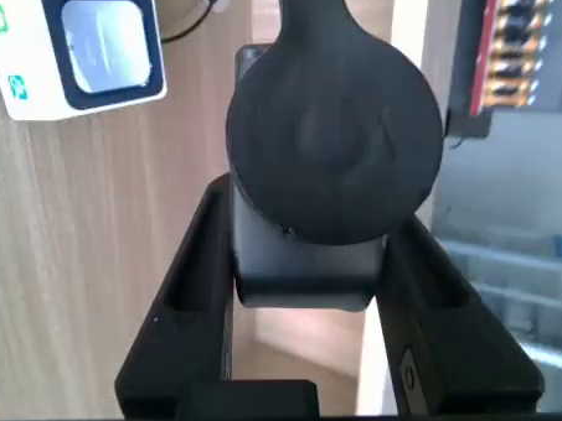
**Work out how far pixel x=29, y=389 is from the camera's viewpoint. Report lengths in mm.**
363 mm

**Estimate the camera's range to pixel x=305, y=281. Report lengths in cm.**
9.4 cm

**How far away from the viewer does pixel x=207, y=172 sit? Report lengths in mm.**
549 mm

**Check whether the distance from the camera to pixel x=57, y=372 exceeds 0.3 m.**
Yes

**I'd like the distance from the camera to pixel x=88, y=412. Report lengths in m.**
0.430 m

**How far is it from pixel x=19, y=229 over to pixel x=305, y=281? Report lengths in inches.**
12.8 in

